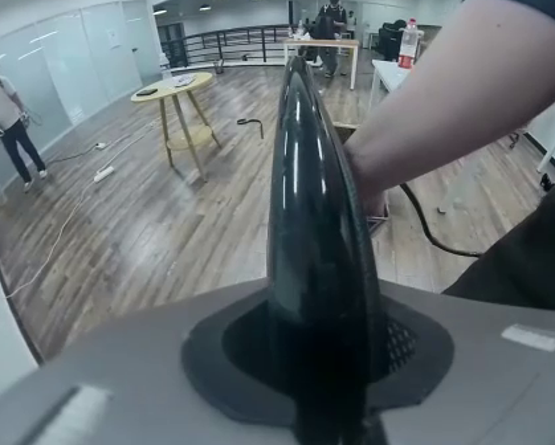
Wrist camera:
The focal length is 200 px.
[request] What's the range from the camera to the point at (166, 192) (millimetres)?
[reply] 1453 millimetres.
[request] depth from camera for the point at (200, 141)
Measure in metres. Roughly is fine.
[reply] 1.35 metres.
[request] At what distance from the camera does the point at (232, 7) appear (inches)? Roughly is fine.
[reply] 127 inches.
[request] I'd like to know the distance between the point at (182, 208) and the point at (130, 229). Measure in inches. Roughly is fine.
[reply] 16 inches.
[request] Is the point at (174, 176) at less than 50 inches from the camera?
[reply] No.
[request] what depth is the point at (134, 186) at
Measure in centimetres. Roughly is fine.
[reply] 154 centimetres.
